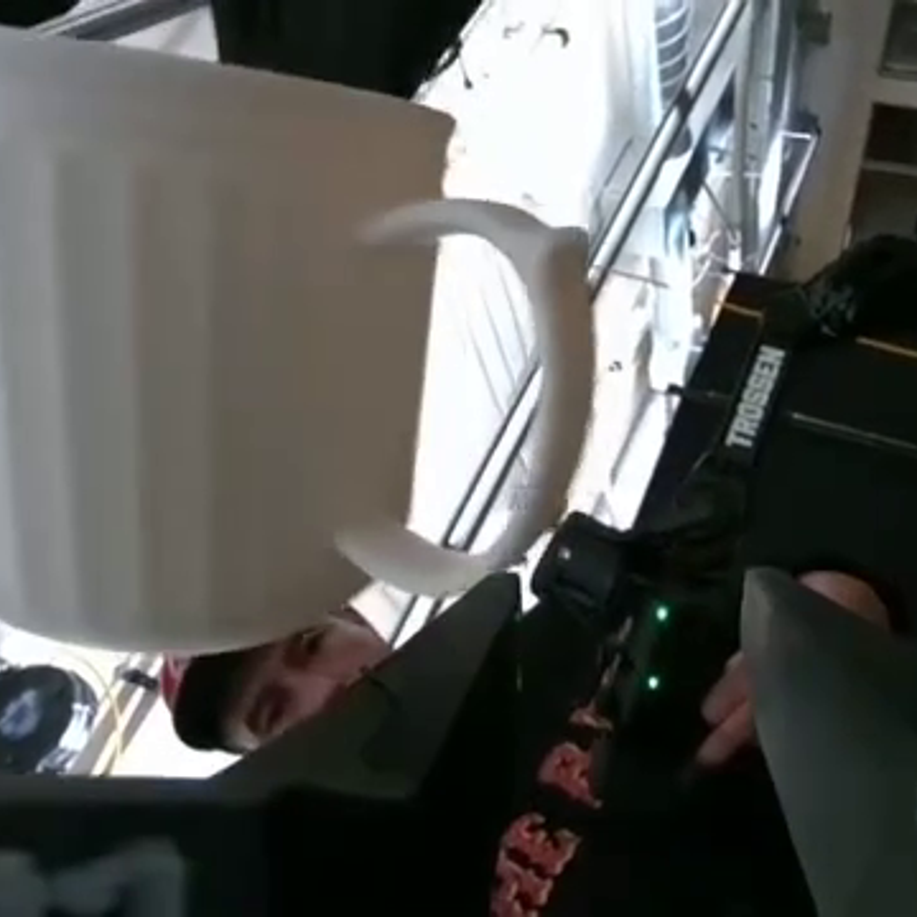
Along the approach axis only, how far from the fingertips to the handle?
Still 1.9 centimetres.

Relative to my gripper, is the handle on the left or the right?
My answer: left.

